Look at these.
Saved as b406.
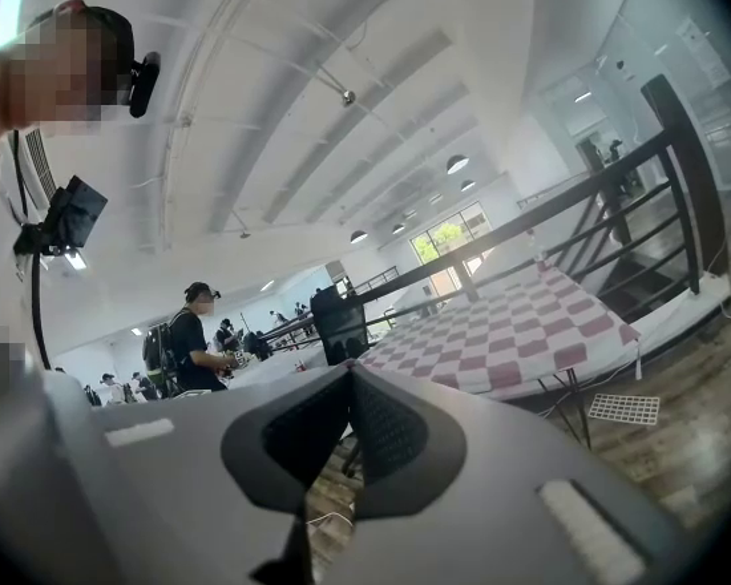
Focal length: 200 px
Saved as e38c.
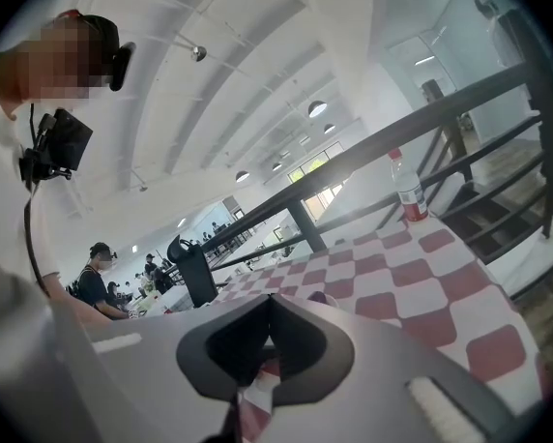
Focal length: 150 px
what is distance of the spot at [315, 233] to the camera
About 0.66 meters.
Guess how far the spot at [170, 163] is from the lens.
About 3.92 meters.
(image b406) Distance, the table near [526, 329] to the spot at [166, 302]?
About 5.48 meters.
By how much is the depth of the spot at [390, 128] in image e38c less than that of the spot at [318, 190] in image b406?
4.45 meters.
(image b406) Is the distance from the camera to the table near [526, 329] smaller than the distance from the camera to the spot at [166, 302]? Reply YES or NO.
YES.
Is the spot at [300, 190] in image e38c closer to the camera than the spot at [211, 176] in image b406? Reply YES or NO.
YES.
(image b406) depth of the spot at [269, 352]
About 3.00 meters.
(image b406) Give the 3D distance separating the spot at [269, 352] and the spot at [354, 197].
About 4.85 meters.
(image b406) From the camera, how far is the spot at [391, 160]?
About 4.64 meters.
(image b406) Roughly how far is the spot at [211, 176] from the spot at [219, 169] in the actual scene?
About 0.19 meters.
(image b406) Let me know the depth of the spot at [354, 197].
About 5.65 meters.
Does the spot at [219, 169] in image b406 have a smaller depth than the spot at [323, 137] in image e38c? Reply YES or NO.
YES.
